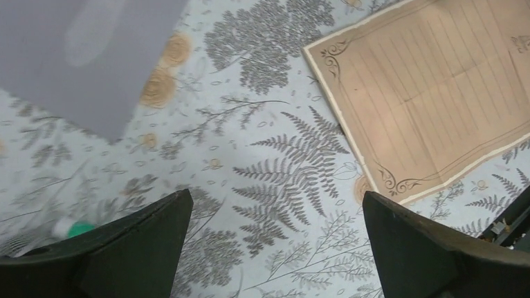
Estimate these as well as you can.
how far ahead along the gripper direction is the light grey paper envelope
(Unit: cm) 18.1 cm
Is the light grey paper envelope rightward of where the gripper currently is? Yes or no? No
